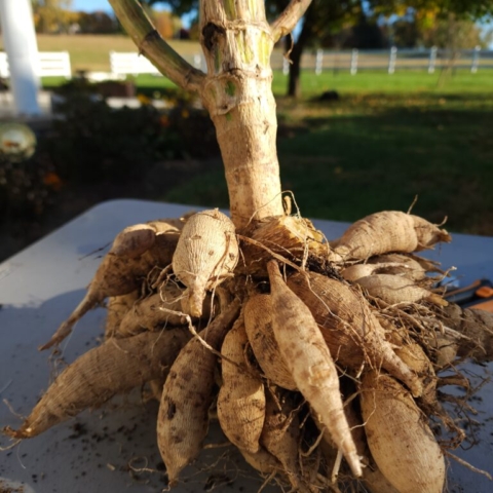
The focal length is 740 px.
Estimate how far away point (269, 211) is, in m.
0.56
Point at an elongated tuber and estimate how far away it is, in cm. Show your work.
Location: (310, 362)
Opposite edges: (269, 263), (357, 475)
Span in the image = sqrt((357 - 269)**2 + (475 - 263)**2) = 230 px
True span ~ 14.4 cm
Depth = focal length * true span / span in the image = 740 * 14.4 / 230 = 46.3 cm
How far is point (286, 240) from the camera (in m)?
0.53
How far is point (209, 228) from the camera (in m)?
0.51
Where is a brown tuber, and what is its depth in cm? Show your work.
Location: (204, 256)
Opposite edges: (190, 313), (216, 209)
Span in the image = sqrt((216 - 190)**2 + (313 - 209)**2) = 107 px
True span ~ 7.3 cm
Depth = focal length * true span / span in the image = 740 * 7.3 / 107 = 50.5 cm
